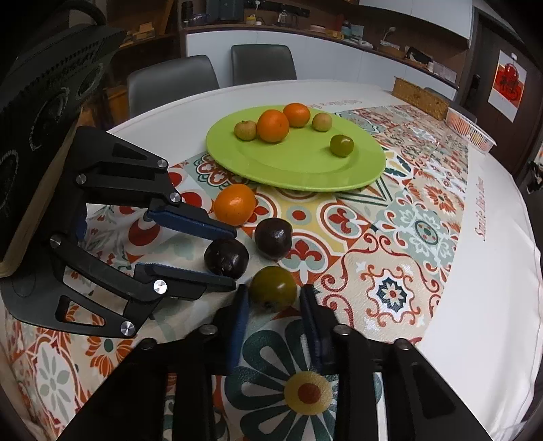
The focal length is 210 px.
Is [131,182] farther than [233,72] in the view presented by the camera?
No

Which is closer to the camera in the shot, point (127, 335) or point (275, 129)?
point (127, 335)

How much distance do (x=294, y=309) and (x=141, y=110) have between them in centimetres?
88.1

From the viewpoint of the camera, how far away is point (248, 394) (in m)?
0.092

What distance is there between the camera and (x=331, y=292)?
136 millimetres

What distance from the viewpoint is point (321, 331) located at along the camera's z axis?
0.077 meters

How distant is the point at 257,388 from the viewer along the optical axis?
0.312 ft

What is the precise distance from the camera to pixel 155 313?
0.386ft

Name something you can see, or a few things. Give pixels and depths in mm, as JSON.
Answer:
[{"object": "green plate", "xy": [299, 166], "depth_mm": 214}, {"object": "green plum", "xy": [273, 287], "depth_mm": 111}]

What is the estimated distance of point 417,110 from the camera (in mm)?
580

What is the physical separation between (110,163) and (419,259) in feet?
0.809

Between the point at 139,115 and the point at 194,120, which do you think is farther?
the point at 139,115

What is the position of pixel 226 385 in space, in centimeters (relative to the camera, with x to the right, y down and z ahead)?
(-2.8, 8.8, 9.5)

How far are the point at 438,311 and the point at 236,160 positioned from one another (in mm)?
231

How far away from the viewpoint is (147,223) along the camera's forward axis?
164 millimetres

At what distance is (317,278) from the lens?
0.142 meters

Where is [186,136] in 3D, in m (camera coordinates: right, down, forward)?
(-0.131, -0.145, 0.268)

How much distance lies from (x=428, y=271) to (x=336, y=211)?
0.339 ft
